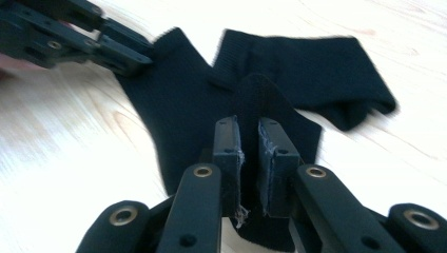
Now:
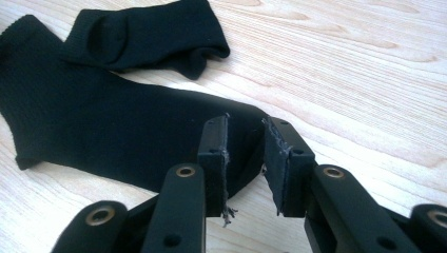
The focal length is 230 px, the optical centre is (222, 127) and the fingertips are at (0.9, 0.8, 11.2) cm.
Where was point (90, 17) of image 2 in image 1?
[236, 39]
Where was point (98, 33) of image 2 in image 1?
[246, 59]
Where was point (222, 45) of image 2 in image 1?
[392, 104]
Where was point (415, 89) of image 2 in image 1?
out of view
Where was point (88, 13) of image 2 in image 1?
[233, 34]
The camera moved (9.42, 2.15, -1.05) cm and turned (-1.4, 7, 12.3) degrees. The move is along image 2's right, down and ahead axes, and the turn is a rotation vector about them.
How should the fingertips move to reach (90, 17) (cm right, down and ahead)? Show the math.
Same point in image 1: (236, 39)
Lens distortion: small
Without the rotation = (236, 39) rotated by (1.4, -7, -12.3) degrees = (188, 34)
Parallax in x = 188 - 90 = 98 px
Pixels from centre = 188 - 222 = -34 px
Depth = (focal length × move right - pixels from centre × move ahead) / parallax = (230 × 9.42 - (-34) × (-1.05)) / 98 = (2166.6 - 35.7) / 98 = 2130.9 / 98 = 21.7 cm
Right of the camera ≈ -12.7 cm
Down from the camera ≈ -10.5 cm
Offset = (right, down, depth) - fingertips = (-12.7, -10.5, 21.7) - (0.9, 0.8, 11.2) = (-13.6, -11.3, 10.5) cm
Between the fingers? no
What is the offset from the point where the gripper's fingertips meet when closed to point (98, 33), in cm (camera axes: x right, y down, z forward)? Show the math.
Same point in image 1: (246, 59)
Lens distortion: small
Without the rotation = (246, 59) rotated by (1.4, -7, -12.3) degrees = (202, 52)
Parallax in x = 202 - 98 = 104 px
Pixels from centre = 202 - 222 = -20 px
Depth = (focal length × move right - pixels from centre × move ahead) / parallax = (230 × 9.42 - (-20) × (-1.05)) / 104 = (2166.6 - 21) / 104 = 2145.6 / 104 = 20.6 cm
Right of the camera ≈ -11.2 cm
Down from the camera ≈ -8.6 cm
Offset = (right, down, depth) - fingertips = (-11.2, -8.6, 20.6) - (0.9, 0.8, 11.2) = (-12.1, -9.4, 9.4) cm
Between the fingers? no
